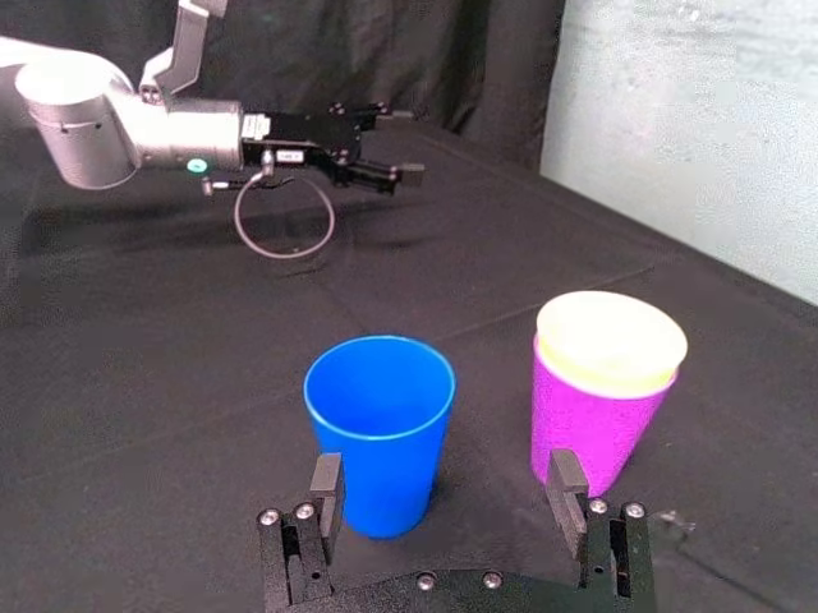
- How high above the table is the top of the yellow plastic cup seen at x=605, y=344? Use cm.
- About 9.3 centimeters.
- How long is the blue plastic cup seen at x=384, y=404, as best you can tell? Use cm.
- About 9.1 centimeters.
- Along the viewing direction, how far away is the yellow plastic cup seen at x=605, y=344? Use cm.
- About 22.1 centimeters.
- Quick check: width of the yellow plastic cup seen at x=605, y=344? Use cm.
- About 6.3 centimeters.
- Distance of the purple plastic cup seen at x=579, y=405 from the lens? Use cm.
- About 21.5 centimeters.
